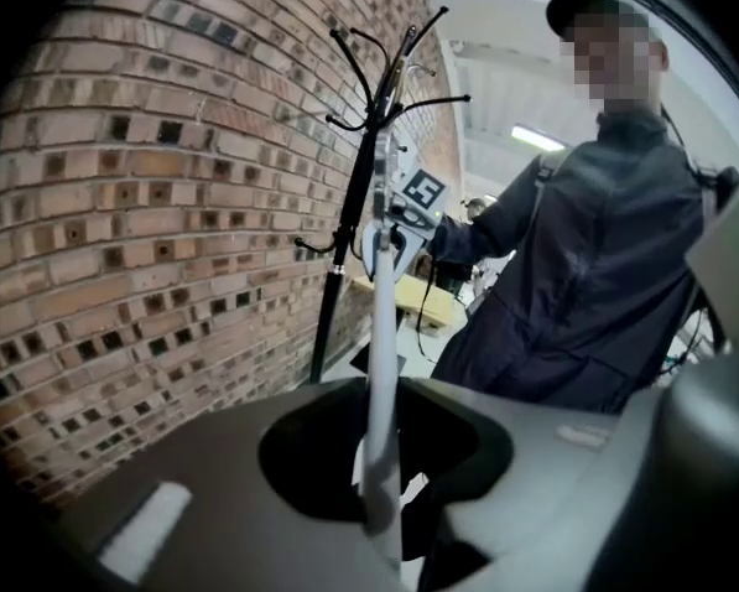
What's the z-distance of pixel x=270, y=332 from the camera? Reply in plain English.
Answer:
The estimated depth of pixel x=270, y=332 from the camera is 67.0 centimetres.
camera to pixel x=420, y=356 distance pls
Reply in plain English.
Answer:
As far as I can tell, pixel x=420, y=356 is 177.4 centimetres from the camera.
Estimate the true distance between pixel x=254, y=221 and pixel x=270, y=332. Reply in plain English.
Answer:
In the real scene, pixel x=254, y=221 and pixel x=270, y=332 are separated by 41.5 centimetres, point to point.
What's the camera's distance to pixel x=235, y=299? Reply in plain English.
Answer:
Pixel x=235, y=299 appears at a camera distance of 49.3 centimetres.
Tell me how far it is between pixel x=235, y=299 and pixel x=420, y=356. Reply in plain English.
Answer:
From pixel x=235, y=299 to pixel x=420, y=356 it is 167.2 centimetres.
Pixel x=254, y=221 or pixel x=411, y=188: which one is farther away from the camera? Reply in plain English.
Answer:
When pixel x=254, y=221 and pixel x=411, y=188 are compared by camera distance, the farther is pixel x=254, y=221.
